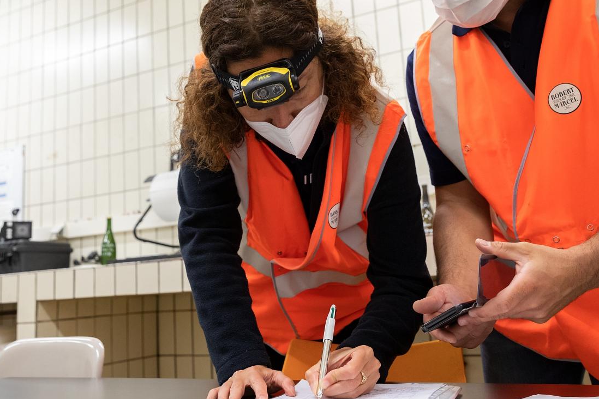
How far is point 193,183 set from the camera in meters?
1.31

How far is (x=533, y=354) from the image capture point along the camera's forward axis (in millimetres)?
1272

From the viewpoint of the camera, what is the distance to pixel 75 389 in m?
1.21

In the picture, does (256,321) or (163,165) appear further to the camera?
(163,165)

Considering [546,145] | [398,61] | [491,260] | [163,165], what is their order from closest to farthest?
[491,260] → [546,145] → [398,61] → [163,165]

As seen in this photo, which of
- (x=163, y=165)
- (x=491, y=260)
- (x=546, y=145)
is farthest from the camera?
(x=163, y=165)

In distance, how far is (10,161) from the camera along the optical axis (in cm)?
465

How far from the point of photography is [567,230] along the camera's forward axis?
115 cm

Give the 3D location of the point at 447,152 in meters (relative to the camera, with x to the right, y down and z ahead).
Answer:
(0.29, -0.09, 1.31)

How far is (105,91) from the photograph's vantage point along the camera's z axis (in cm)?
428

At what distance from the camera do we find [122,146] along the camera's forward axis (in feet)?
13.7

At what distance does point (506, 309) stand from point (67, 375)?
3.94 feet

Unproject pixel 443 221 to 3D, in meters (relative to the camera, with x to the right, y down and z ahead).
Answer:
(0.29, 0.04, 1.34)

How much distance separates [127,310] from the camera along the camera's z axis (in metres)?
3.53

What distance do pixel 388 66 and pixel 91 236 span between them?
2.18m

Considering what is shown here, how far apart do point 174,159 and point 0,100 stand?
6.42 ft

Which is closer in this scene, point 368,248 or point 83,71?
point 368,248

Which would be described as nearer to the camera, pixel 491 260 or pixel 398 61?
pixel 491 260

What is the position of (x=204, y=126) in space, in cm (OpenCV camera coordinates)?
(-18, -14, 125)

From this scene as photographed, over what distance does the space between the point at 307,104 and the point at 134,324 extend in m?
2.71

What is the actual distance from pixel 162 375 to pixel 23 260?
1.00m

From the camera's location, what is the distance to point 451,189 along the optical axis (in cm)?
137

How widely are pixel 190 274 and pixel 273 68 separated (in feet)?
1.43
